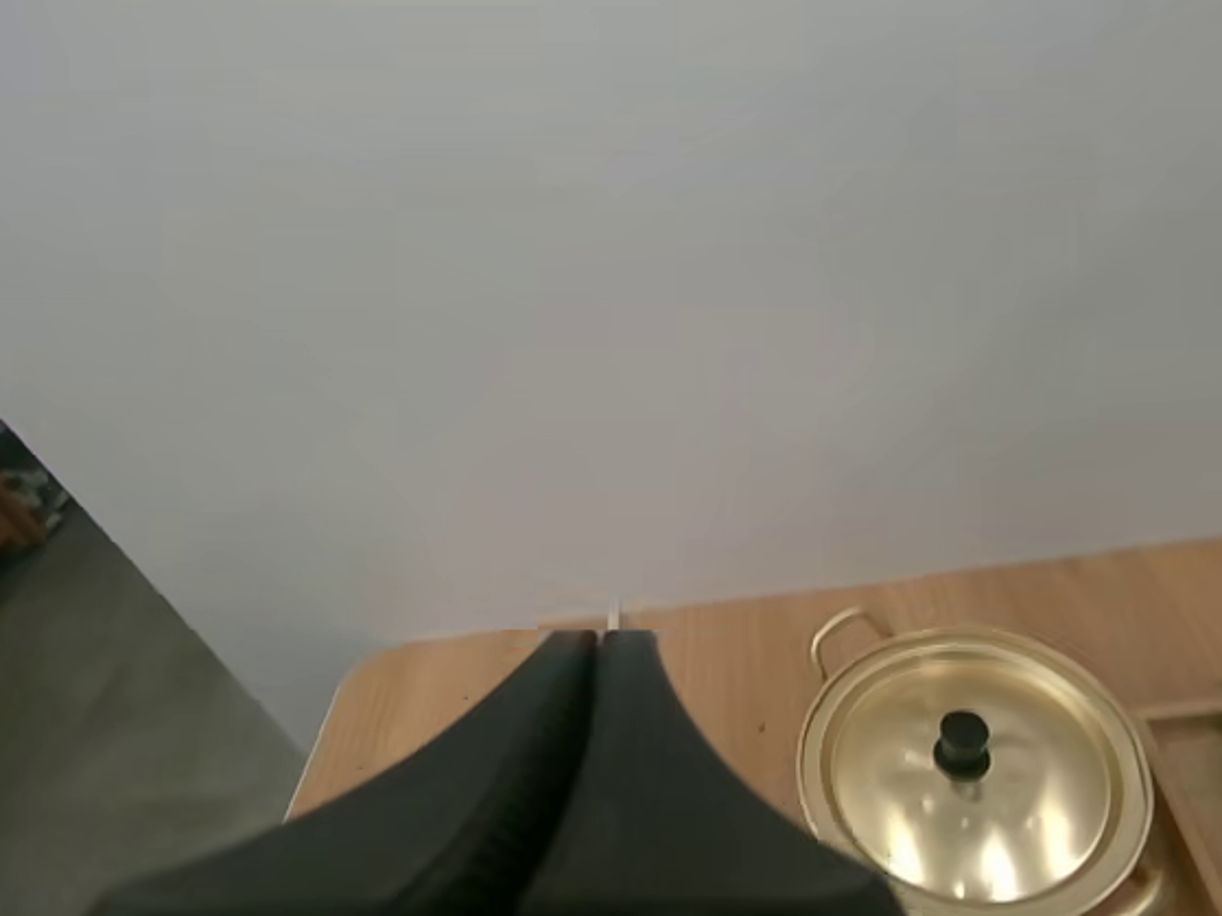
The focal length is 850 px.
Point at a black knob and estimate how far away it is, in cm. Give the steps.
Pixel: (962, 750)
Opposite edges: (961, 711), (961, 779)
Apparent size = 779 − 711 = 68 px
True size ≈ 3.3 cm
Distance from the camera = focal length × true size ÷ apparent size = 850 × 3.3 ÷ 68 = 41.2 cm
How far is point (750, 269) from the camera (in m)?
0.477
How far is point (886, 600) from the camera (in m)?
0.617
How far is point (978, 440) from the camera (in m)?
0.553
